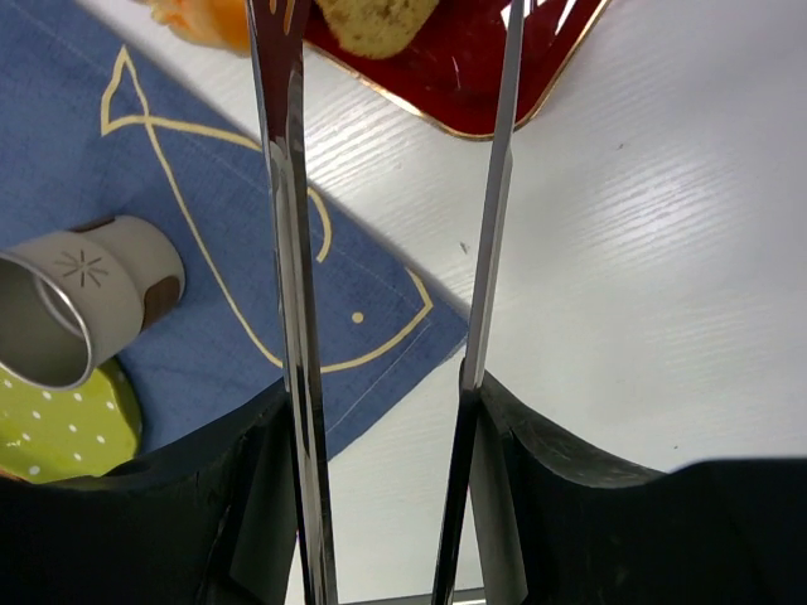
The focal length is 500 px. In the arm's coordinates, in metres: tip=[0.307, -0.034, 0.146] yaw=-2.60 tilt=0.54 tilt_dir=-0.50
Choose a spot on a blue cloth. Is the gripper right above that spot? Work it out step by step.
Blue cloth: pixel (82, 141)
Going straight down, the gripper lands at: (464, 251)
Offset right in the picture ≈ -0.215 m
Offset up in the picture ≈ 0.054 m
Picture right, in the arm's axes = (cos(yaw), sin(yaw)) = (cos(-2.60), sin(-2.60)) = (-0.857, -0.516)
Picture up, in the arm's axes = (-sin(yaw), cos(yaw)) = (0.516, -0.857)
Move = offset right × picture right + offset up × picture up = -0.215 × (-0.857, -0.516) + 0.054 × (0.516, -0.857) = (0.212, 0.065) m
Target = tip + move = (0.307, -0.034) + (0.212, 0.065) = (0.519, 0.031) m
Distance to move = √(0.212² + 0.065²) = 0.222 m
Lined up (within 0.02 m)? 0.222 ≥ 0.02, so no
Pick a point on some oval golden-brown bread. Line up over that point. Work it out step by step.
Oval golden-brown bread: pixel (371, 28)
Going straight down, the gripper lands at: (464, 251)
Offset right in the picture ≈ -0.026 m
Offset up in the picture ≈ 0.098 m
Picture right, in the arm's axes = (cos(yaw), sin(yaw)) = (cos(-2.60), sin(-2.60)) = (-0.857, -0.516)
Picture up, in the arm's axes = (-sin(yaw), cos(yaw)) = (0.516, -0.857)
Move = offset right × picture right + offset up × picture up = -0.026 × (-0.857, -0.516) + 0.098 × (0.516, -0.857) = (0.073, -0.071) m
Target = tip + move = (0.307, -0.034) + (0.073, -0.071) = (0.380, -0.105) m
Distance to move = √(0.073² + (-0.071)²) = 0.102 m
Lined up already (within 0.02 m)? 0.102 ≥ 0.02, so no
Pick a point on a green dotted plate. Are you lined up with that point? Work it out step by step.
Green dotted plate: pixel (82, 431)
Going straight down, the gripper lands at: (464, 251)
Offset right in the picture ≈ -0.300 m
Offset up in the picture ≈ -0.169 m
Picture right, in the arm's axes = (cos(yaw), sin(yaw)) = (cos(-2.60), sin(-2.60)) = (-0.857, -0.516)
Picture up, in the arm's axes = (-sin(yaw), cos(yaw)) = (0.516, -0.857)
Move = offset right × picture right + offset up × picture up = -0.300 × (-0.857, -0.516) + (-0.169) × (0.516, -0.857) = (0.170, 0.300) m
Target = tip + move = (0.307, -0.034) + (0.170, 0.300) = (0.477, 0.266) m
Distance to move = √(0.170² + 0.300²) = 0.345 m
Lined up (within 0.02 m)? 0.345 ≥ 0.02, so no
